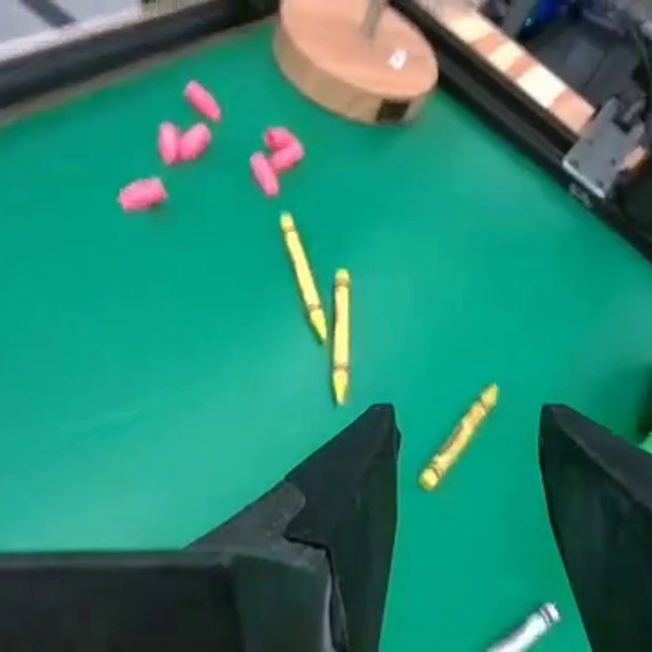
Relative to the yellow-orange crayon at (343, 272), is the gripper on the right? Yes
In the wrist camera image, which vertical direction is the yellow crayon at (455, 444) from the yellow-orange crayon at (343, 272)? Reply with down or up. down
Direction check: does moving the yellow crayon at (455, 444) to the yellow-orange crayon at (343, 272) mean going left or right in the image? left
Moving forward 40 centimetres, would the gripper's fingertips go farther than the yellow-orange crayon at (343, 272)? Yes
